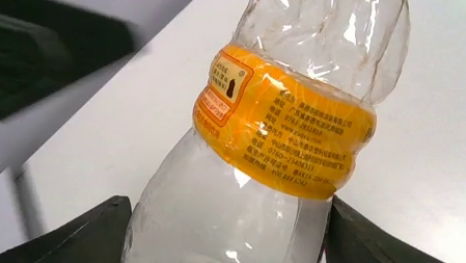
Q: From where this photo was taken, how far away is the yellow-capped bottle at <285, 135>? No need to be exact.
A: 108 mm
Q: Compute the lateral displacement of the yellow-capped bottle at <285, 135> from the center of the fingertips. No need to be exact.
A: 17 mm to the right
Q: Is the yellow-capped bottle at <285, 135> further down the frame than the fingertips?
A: no
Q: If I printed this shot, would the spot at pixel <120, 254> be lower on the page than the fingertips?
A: yes
